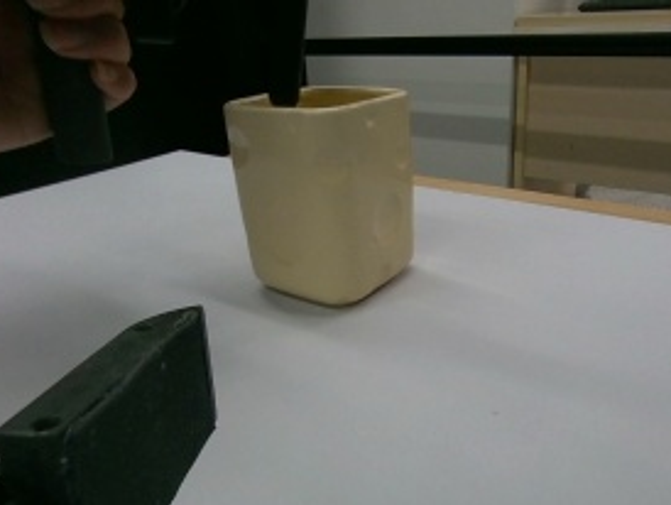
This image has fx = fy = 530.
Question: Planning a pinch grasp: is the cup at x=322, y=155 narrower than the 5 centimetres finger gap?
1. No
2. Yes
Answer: 1

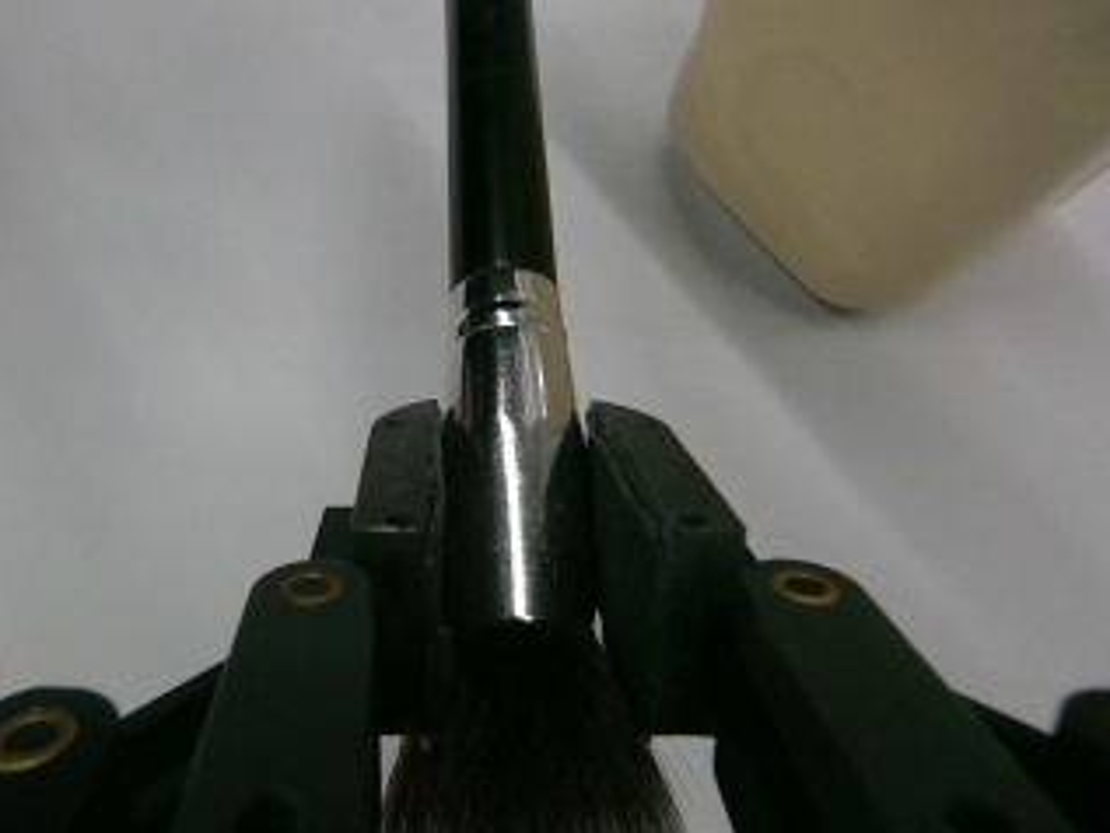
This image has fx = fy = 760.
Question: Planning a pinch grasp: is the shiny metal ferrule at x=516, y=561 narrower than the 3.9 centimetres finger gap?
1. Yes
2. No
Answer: 1

